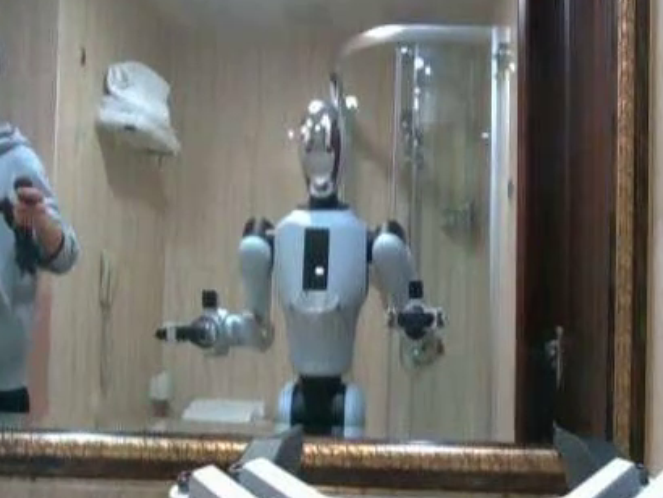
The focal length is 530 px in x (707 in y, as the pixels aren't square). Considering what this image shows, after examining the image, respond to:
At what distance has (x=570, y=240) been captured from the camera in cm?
149.9

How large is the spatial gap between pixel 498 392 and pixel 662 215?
52.84 inches

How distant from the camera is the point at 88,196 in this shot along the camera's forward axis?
2377mm

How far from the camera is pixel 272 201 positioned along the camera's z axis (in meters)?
2.89

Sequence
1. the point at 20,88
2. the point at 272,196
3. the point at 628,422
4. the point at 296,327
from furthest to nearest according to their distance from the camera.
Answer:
the point at 272,196
the point at 20,88
the point at 296,327
the point at 628,422

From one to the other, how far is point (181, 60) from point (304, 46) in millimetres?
674

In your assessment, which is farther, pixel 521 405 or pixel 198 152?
pixel 198 152

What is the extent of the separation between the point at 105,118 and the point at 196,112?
66.6cm

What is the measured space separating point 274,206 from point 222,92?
670 mm

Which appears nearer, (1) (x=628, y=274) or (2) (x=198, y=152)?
(1) (x=628, y=274)

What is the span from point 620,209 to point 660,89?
0.496 ft

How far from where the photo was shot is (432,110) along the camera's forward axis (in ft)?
7.73

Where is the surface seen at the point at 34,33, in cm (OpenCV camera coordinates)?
(-112.0, -61.6, 220.5)

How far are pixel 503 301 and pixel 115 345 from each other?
1.76 m

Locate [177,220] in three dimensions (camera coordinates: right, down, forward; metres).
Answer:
(-0.816, -0.108, 2.986)

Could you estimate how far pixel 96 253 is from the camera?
242.8 centimetres

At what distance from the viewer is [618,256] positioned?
66.0 cm

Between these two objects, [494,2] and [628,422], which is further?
[494,2]

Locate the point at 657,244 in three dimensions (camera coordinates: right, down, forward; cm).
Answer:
(45.3, -0.5, 67.9)

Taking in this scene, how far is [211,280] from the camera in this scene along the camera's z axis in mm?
2741

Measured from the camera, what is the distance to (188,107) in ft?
9.95

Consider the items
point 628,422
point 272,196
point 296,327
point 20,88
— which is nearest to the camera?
point 628,422

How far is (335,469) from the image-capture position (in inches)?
27.30
